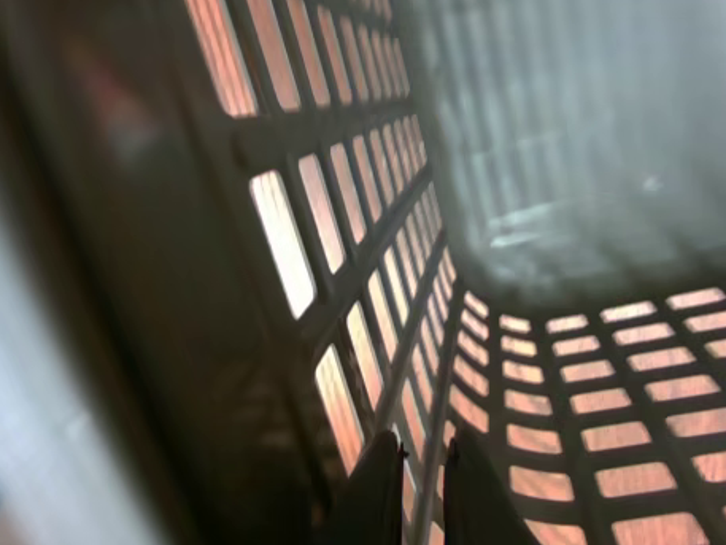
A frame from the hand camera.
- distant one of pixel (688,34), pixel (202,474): Pixel (688,34)
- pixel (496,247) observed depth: 12 inches
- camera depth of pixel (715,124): 10 inches
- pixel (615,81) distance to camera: 11 inches
